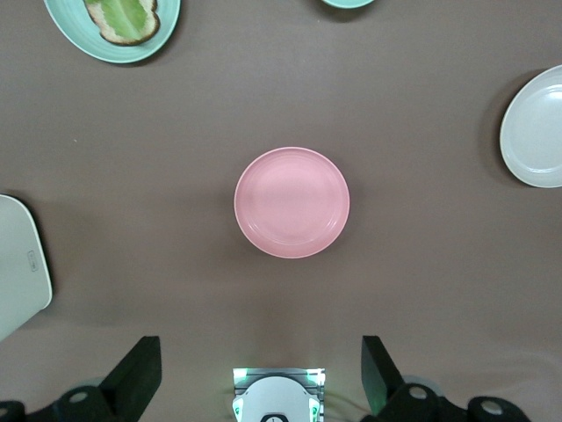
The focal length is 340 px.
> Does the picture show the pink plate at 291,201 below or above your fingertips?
The pink plate at 291,201 appears above the fingertips in the picture.
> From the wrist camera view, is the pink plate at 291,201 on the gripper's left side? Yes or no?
No
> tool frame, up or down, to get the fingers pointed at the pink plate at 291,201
Shift up.
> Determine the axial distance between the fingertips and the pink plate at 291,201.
Around 44.7 cm to go.
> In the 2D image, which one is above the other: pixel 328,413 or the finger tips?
The finger tips appear above pixel 328,413 in the 2D image.
